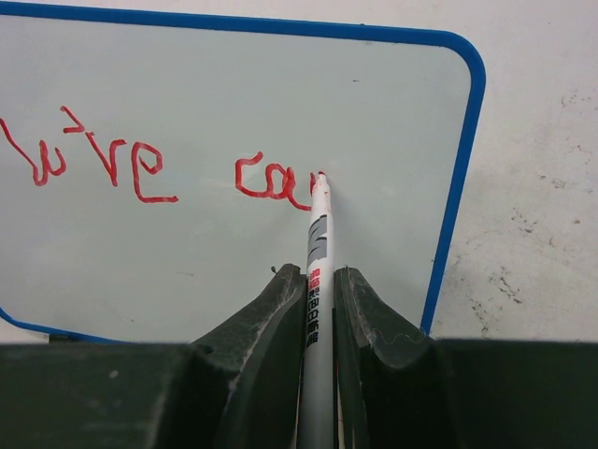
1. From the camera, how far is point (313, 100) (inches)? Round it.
Roughly 7 in from the viewpoint.
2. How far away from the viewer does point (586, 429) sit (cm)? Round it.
About 3 cm from the camera.
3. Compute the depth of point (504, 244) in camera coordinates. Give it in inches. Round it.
Looks like 12 in.
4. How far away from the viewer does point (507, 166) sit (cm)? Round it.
Maybe 33 cm.
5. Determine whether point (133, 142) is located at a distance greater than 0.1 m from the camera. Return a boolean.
true
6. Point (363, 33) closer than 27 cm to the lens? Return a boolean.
true
